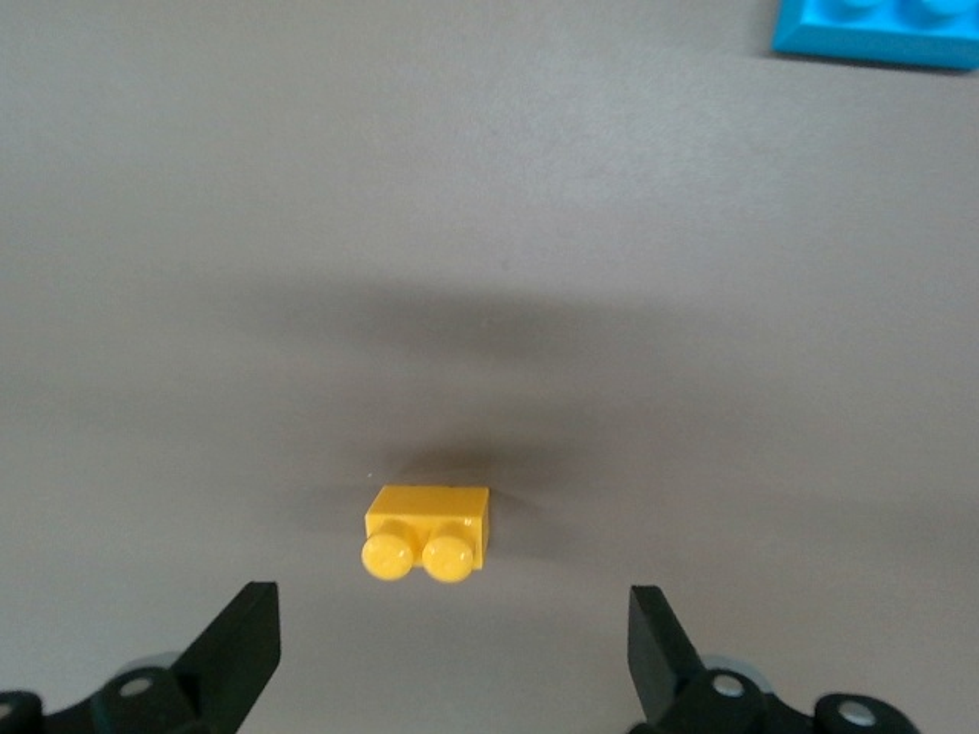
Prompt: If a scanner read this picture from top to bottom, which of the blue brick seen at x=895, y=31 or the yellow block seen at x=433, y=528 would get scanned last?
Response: the yellow block

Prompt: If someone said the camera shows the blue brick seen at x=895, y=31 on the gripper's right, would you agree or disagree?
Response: agree

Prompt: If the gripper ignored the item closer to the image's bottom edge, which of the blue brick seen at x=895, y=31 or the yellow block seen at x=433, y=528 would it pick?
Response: the blue brick

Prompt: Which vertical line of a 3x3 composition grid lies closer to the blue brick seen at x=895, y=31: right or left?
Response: right

